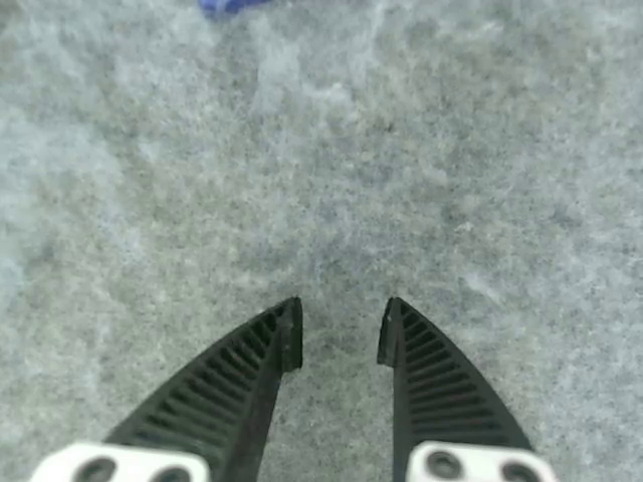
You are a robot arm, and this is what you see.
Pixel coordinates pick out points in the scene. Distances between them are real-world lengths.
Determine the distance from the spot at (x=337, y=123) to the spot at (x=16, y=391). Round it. 4 inches
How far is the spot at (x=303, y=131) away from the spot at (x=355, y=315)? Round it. 2 inches
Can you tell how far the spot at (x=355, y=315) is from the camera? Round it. 5 inches
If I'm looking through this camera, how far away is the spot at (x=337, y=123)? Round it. 5 inches
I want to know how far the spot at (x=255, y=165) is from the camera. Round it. 5 inches
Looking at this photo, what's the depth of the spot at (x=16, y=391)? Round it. 5 inches
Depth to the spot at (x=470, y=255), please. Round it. 6 inches
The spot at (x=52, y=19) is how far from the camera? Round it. 5 inches
